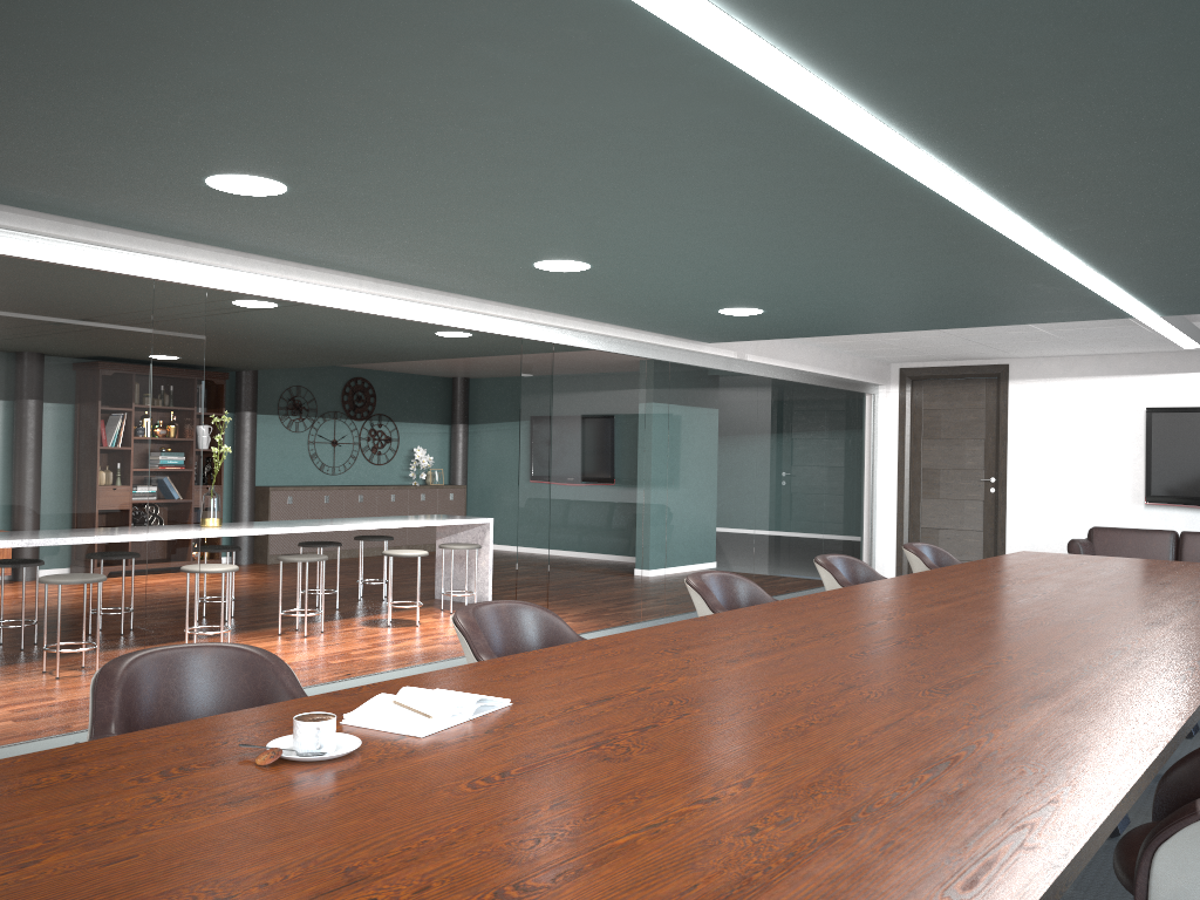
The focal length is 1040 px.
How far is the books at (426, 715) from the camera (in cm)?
191.4
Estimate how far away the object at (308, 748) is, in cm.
165.0
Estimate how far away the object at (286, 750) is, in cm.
161.1
